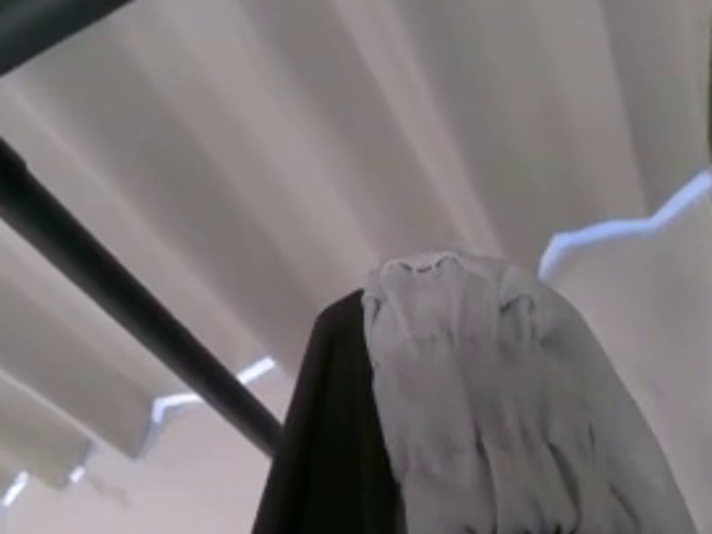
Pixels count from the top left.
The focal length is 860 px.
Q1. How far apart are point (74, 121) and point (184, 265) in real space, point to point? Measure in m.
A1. 0.29 metres.

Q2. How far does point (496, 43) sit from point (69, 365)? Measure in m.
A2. 0.90 metres.

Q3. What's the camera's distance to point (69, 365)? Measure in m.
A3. 1.49 metres.

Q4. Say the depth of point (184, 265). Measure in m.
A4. 1.28 metres.

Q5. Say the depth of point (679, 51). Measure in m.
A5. 1.22 metres.

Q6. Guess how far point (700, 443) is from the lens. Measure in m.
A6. 1.26 metres.

